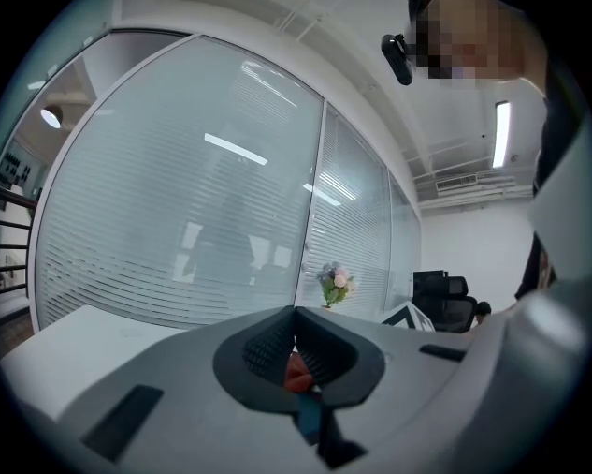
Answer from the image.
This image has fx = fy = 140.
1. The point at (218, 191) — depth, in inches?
17.9 inches.
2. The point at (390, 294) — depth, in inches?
51.5 inches.
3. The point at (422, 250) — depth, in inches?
105.2 inches.
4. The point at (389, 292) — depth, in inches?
50.7 inches.
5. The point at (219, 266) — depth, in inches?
17.5 inches.
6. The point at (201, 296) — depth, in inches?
15.7 inches.
